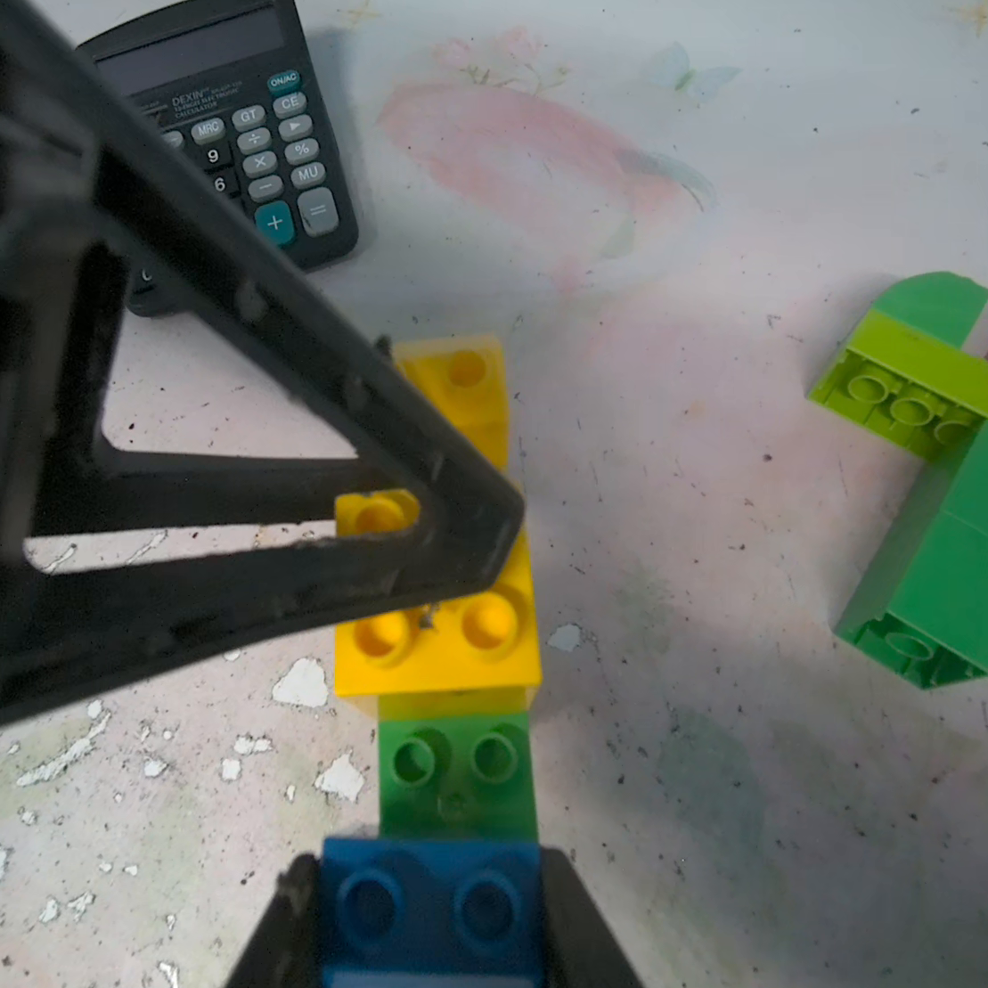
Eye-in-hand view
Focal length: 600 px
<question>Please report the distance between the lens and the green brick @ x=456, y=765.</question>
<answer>around 4.2 inches</answer>
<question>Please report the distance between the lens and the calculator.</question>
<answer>around 12.5 inches</answer>
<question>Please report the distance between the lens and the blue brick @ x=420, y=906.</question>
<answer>around 3.2 inches</answer>
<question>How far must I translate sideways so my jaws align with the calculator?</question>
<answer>4.5 inches left</answer>
